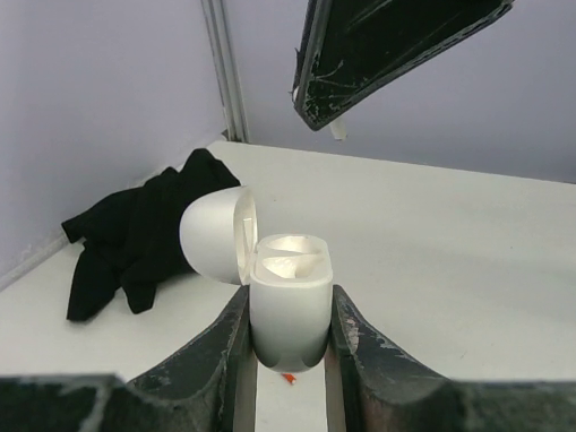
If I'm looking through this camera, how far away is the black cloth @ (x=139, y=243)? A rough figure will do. roughly 0.54 m
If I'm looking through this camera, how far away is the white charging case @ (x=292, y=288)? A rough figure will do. roughly 0.10 m
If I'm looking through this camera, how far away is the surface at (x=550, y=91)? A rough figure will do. roughly 0.67 m
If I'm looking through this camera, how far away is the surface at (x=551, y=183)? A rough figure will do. roughly 0.66 m
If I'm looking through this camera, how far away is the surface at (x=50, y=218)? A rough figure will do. roughly 0.65 m
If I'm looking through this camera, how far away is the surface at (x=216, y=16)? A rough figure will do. roughly 0.86 m
